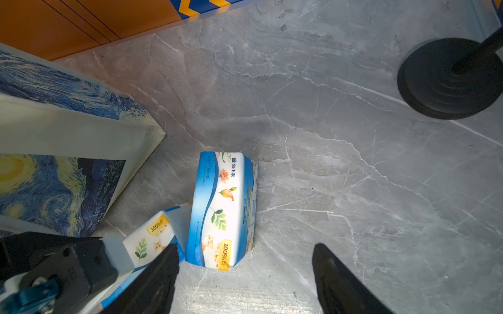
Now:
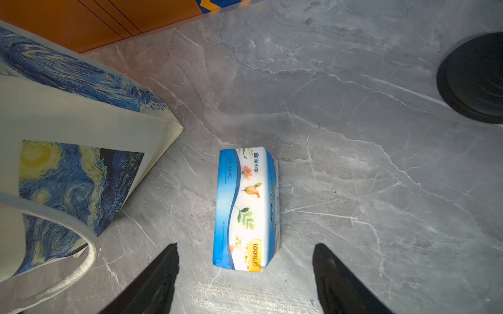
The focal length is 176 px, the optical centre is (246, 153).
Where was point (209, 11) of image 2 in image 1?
[188, 17]
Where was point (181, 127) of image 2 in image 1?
[163, 133]
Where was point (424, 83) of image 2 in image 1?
[387, 85]
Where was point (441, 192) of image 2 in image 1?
[404, 183]
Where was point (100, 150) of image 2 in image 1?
[78, 159]
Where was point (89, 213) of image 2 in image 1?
[68, 224]
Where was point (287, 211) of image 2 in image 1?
[269, 209]
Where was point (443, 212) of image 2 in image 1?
[407, 201]
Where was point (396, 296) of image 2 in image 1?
[369, 281]
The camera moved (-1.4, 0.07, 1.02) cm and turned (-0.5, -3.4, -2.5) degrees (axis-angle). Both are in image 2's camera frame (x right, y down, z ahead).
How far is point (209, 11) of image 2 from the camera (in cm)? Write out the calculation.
Match in image 1: (188, 17)
Lens distortion: small, but non-square pixels can throw off triangulation
Depth: about 44.5 cm
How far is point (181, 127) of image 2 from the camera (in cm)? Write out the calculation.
Match in image 1: (163, 133)
Lens distortion: small
Corrected for the turn = (163, 133) rotated by (0.5, 3.4, 2.5) degrees = (176, 129)
Parallax in x = 176 - 181 = -5 px, too small to triangulate
Depth: about 37.1 cm
